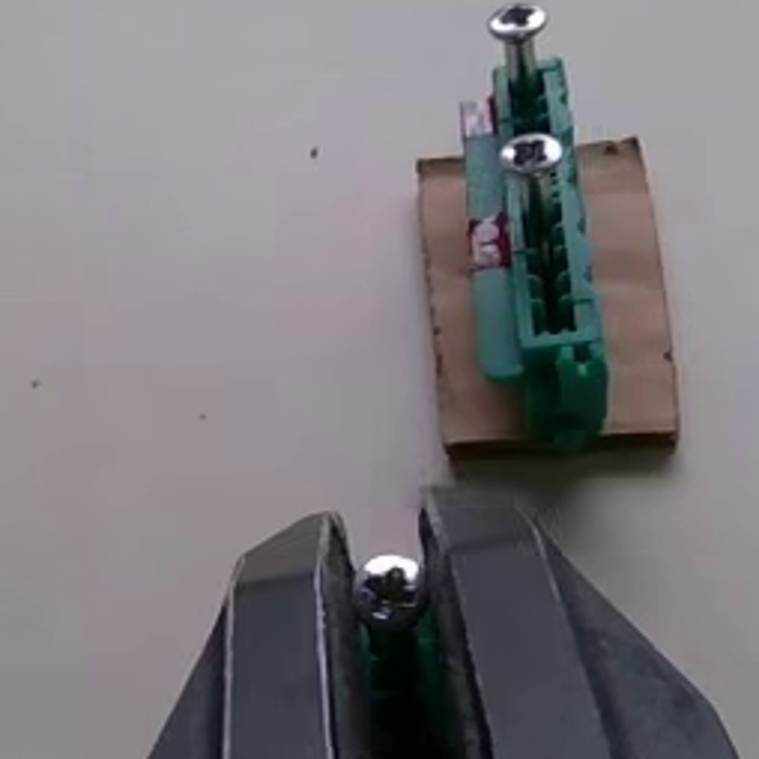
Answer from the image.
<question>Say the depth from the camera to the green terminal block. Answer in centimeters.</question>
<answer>12.3</answer>
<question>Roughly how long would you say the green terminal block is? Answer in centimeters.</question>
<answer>4.8</answer>
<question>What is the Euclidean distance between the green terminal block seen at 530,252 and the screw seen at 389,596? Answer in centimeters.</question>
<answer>4.6</answer>
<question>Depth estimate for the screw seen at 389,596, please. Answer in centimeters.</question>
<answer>9.7</answer>
